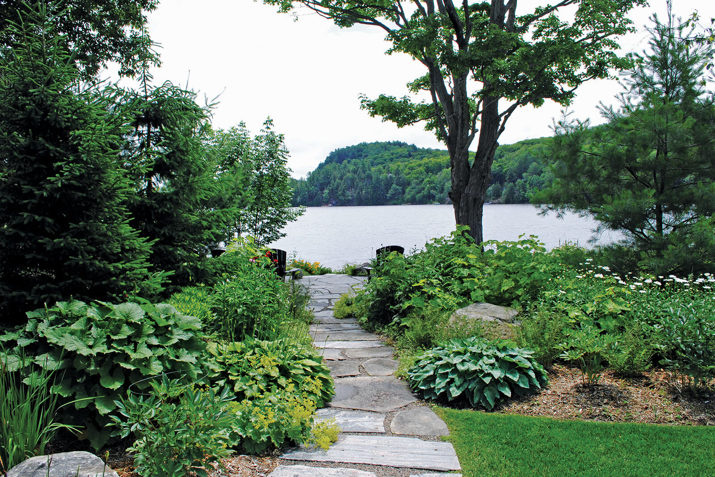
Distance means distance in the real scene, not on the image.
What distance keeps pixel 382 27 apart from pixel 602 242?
7124 mm

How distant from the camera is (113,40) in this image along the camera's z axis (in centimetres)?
1061

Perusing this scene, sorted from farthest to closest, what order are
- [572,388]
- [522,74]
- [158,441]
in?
[522,74] → [572,388] → [158,441]

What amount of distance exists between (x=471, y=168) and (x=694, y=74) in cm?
455

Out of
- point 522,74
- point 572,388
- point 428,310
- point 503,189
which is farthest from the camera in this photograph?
point 503,189

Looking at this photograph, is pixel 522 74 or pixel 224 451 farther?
pixel 522 74

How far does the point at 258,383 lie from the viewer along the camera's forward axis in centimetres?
305

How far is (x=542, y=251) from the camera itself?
226 inches

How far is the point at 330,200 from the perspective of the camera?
54562mm

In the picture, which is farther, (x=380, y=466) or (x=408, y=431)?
(x=408, y=431)

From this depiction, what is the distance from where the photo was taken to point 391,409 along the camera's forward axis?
11.0ft

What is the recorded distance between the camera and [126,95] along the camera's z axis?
4422 millimetres

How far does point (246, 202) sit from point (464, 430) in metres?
4.31

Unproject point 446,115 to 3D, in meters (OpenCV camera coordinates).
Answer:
(2.23, -3.09, 10.52)

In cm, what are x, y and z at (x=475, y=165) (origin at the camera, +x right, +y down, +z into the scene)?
(288, -179, 1023)

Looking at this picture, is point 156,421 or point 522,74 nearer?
point 156,421

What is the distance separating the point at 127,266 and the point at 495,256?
469 centimetres

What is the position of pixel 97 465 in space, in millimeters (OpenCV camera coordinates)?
(-1245, 1084, 1999)

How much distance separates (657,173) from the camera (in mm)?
6922

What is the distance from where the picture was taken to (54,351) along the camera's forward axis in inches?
96.2

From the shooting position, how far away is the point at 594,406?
327cm

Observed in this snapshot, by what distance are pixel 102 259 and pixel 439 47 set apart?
7523 millimetres

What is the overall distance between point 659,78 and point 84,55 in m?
11.6
